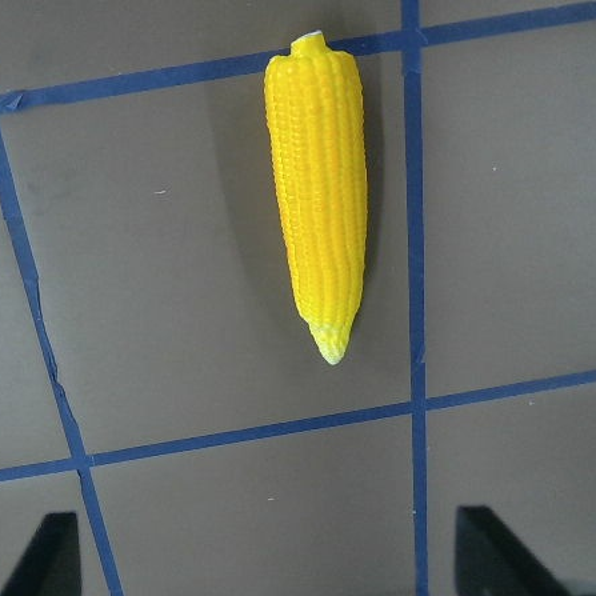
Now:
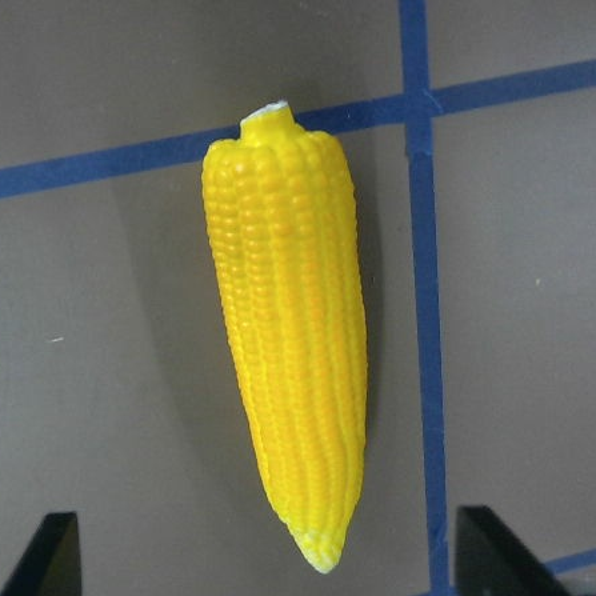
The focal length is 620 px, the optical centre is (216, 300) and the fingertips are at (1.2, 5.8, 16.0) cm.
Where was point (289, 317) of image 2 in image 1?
[316, 168]
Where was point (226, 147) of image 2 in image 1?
[281, 58]
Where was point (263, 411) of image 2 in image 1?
[297, 236]
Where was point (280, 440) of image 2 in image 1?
[307, 256]
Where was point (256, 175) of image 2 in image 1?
[299, 74]
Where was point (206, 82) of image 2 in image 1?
[269, 18]
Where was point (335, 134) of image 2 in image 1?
[352, 54]
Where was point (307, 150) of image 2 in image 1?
[332, 60]
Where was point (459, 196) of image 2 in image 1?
[438, 103]
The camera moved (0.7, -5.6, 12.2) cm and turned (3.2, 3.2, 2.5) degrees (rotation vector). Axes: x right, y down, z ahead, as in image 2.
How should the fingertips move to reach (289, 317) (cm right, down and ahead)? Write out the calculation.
Match in image 1: (316, 168)
Lens distortion: small
With the camera's turn undone = (316, 168) rotated by (-3.2, -3.2, -2.5) degrees = (275, 201)
Parallax in y = 201 - 317 = -116 px
Pixels from centre = 201 - 300 = -99 px
Depth = (focal length * move down - pixels from centre * move ahead) / parallax = (620 * (-5.6) - (-99) * 12.2) / (-116) = (-3472 - (-1207.8)) / (-116) = -2264.2 / (-116) = 19.5 cm
Right of the camera = (x - centre x) * depth / focal length = (289 - 216) * 19.5 / 620 = 2.3 cm
Down from the camera = (y - centre y) * depth / focal length = (317 - 300) * 19.5 / 620 = 0.5 cm
From the fingertips = (right, down, depth) - fingertips = (2.3, 0.5, 19.5) - (1.2, 5.8, 16.0) = (1.1, -5.3, 3.5) cm
Between the fingers? no
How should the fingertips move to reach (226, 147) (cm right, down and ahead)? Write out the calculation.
Match in image 1: (281, 58)
Lens distortion: small
With the camera's turn undone = (281, 58) rotated by (-3.2, -3.2, -2.5) degrees = (236, 96)
Parallax in y = 96 - 147 = -51 px
Pixels from centre = 96 - 300 = -204 px
Depth = (focal length * move down - pixels from centre * move ahead) / parallax = (620 * (-5.6) - (-204) * 12.2) / (-51) = (-3472 - (-2488.8)) / (-51) = -983.2 / (-51) = 19.3 cm
Right of the camera = (x - centre x) * depth / focal length = (226 - 216) * 19.3 / 620 = 0.3 cm
Down from the camera = (y - centre y) * depth / focal length = (147 - 300) * 19.3 / 620 = -4.8 cm
From the fingertips = (right, down, depth) - fingertips = (0.3, -4.8, 19.3) - (1.2, 5.8, 16.0) = (-0.9, -10.6, 3.3) cm
Between the fingers? no
